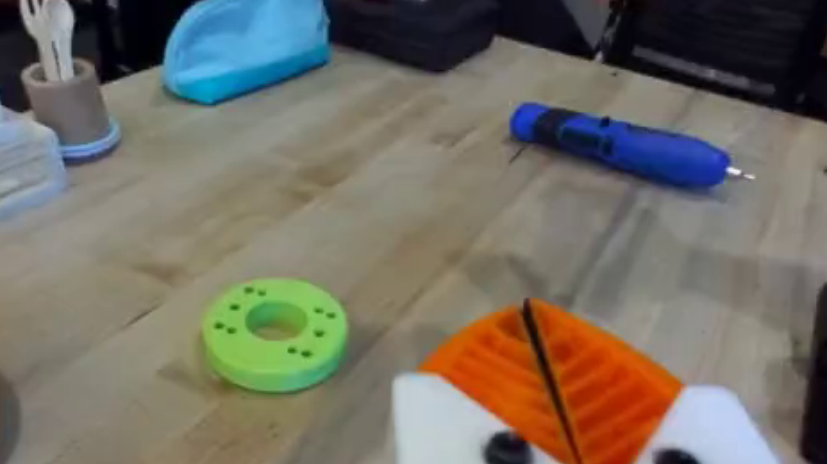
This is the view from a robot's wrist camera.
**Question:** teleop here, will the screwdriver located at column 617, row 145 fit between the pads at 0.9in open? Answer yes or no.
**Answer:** No.

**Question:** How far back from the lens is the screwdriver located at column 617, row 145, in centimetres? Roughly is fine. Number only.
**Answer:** 62

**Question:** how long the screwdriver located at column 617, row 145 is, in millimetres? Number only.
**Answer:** 245

